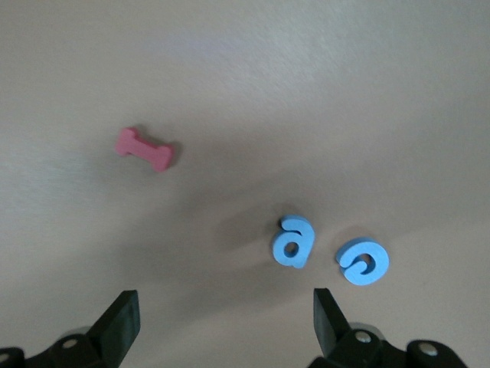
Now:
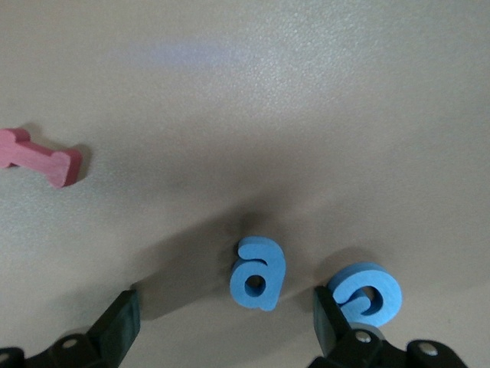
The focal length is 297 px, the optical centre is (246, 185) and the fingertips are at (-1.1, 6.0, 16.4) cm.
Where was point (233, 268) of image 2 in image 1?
[276, 236]
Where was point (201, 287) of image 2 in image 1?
[251, 249]
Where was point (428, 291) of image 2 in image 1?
[408, 260]
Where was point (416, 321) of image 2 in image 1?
[398, 281]
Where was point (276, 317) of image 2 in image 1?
[303, 273]
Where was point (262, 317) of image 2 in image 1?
[294, 272]
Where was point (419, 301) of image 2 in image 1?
[402, 267]
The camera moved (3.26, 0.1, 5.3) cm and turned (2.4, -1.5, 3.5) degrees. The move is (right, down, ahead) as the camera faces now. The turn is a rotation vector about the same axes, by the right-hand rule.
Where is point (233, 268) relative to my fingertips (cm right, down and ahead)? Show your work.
Same point in image 1: (276, 236)
Lens distortion: small
Corrected for the turn = (276, 236) rotated by (-2.4, 1.5, -3.5) degrees = (288, 247)
Shift in x = 288 - 233 = 55 px
Pixels from centre = 288 - 246 = 42 px
Depth = (focal length * move right - pixels from centre * move ahead) / shift = (297 * 3.26 - 42 * 5.3) / 55 = (968.22 - 222.6) / 55 = 745.62 / 55 = 13.6 cm
Right of the camera = (x - centre x) * depth / focal length = (233 - 246) * 13.6 / 297 = -0.6 cm
Down from the camera = (y - centre y) * depth / focal length = (268 - 185) * 13.6 / 297 = 3.8 cm
From the fingertips = (right, down, depth) - fingertips = (-0.6, 3.8, 13.6) - (-1.1, 6.0, 16.4) = (0.5, -2.2, -2.8) cm
Would closing now pinch that exact spot? no
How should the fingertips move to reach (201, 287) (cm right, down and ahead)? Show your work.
Same point in image 1: (251, 249)
Lens distortion: small
Corrected for the turn = (251, 249) rotated by (-2.4, 1.5, -3.5) degrees = (263, 262)
Shift in x = 263 - 201 = 62 px
Pixels from centre = 263 - 246 = 17 px
Depth = (focal length * move right - pixels from centre * move ahead) / shift = (297 * 3.26 - 17 * 5.3) / 62 = (968.22 - 90.1) / 62 = 878.12 / 62 = 14.2 cm
Right of the camera = (x - centre x) * depth / focal length = (201 - 246) * 14.2 / 297 = -2.2 cm
Down from the camera = (y - centre y) * depth / focal length = (287 - 185) * 14.2 / 297 = 4.9 cm
From the fingertips = (right, down, depth) - fingertips = (-2.2, 4.9, 14.2) - (-1.1, 6.0, 16.4) = (-1.1, -1.1, -2.2) cm
Would closing now pinch that exact spot? maybe
